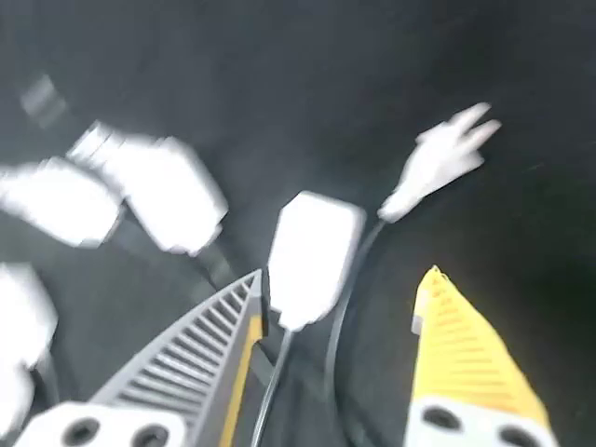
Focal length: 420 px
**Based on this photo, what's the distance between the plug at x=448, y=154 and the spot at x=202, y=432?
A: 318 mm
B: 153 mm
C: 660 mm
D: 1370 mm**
B

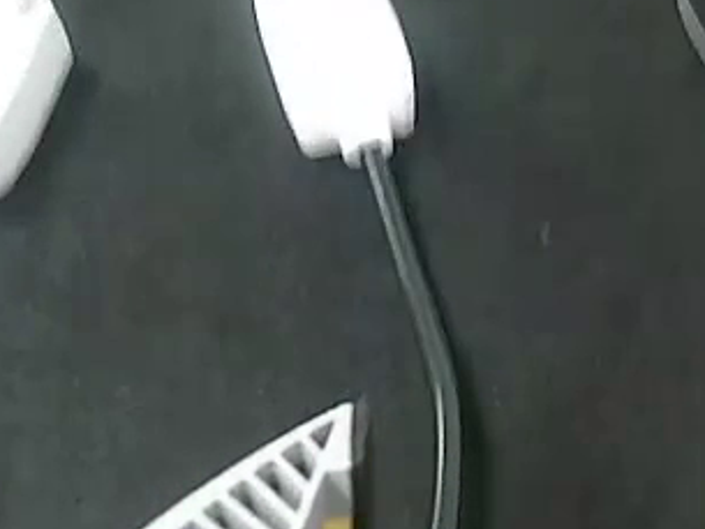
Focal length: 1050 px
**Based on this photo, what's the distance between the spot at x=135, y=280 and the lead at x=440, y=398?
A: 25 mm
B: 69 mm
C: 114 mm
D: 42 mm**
B

